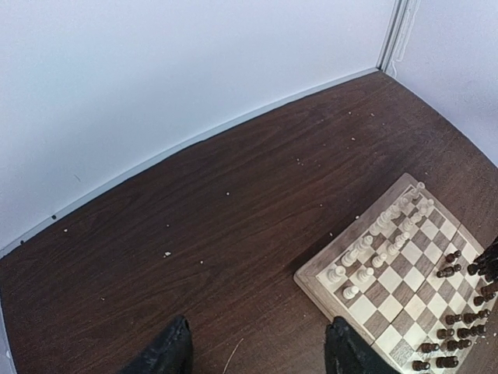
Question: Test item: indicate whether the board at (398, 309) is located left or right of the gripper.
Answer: right

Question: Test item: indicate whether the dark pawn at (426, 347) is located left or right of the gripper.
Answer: right

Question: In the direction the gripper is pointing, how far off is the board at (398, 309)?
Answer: 148 mm

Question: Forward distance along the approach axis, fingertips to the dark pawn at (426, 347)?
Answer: 94 mm

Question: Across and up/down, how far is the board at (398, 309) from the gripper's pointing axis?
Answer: right: 193 mm / down: 181 mm

